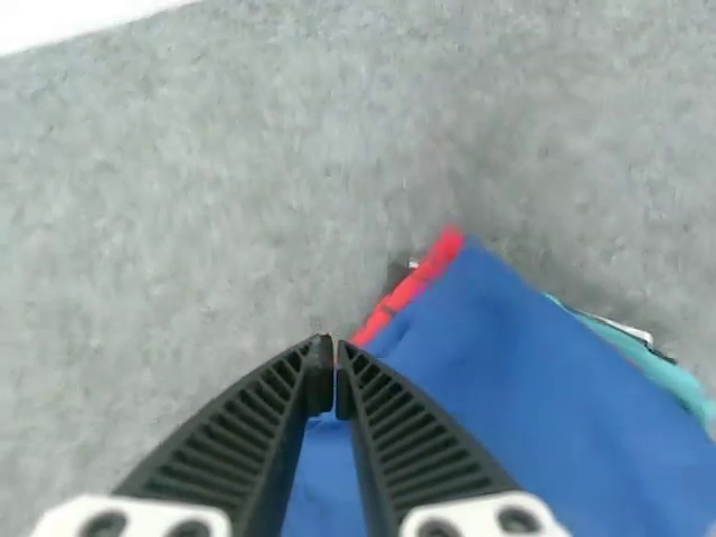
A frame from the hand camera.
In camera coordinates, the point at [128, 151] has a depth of 313 mm.
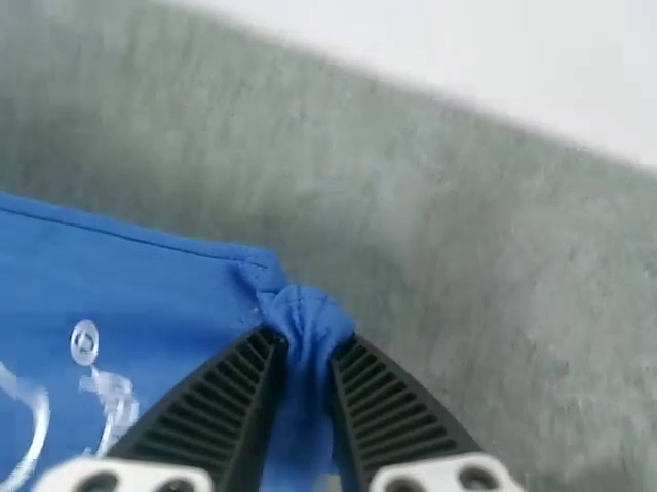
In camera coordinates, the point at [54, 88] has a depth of 231 mm.
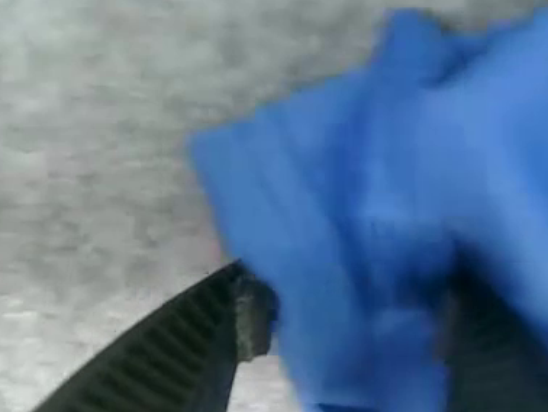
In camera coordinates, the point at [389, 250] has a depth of 107 mm.
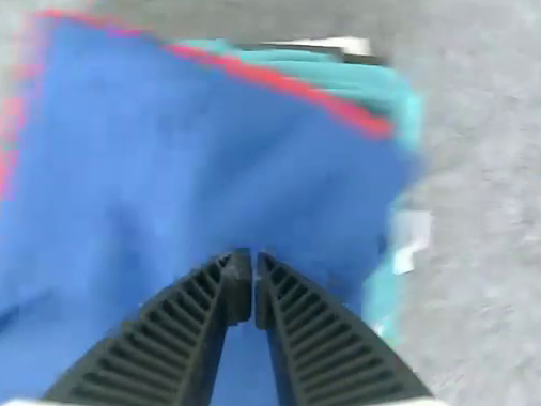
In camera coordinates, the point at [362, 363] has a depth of 91 mm.
